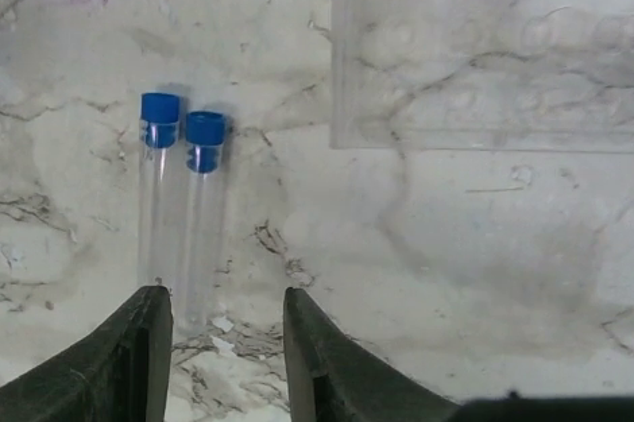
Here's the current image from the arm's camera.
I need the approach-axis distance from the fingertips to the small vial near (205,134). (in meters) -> 0.065 m.
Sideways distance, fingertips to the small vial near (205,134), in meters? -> Left 0.008 m.
